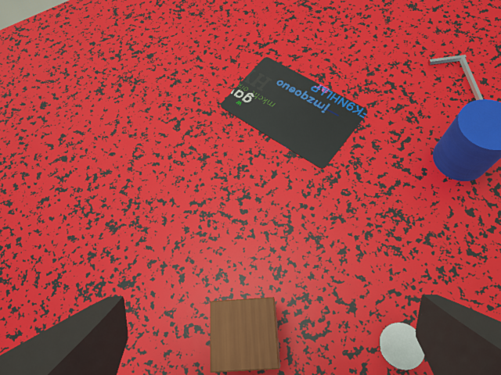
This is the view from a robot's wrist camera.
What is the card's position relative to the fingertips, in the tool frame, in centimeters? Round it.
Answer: right by 2 / up by 5 / forward by 14
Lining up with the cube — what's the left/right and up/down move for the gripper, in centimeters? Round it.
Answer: left by 1 / down by 3
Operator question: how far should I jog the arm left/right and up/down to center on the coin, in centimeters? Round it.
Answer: right by 7 / down by 5
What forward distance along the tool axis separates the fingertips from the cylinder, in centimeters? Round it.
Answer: 8
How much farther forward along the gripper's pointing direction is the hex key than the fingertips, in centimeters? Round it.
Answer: 15
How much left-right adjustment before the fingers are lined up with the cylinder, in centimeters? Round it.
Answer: right by 11
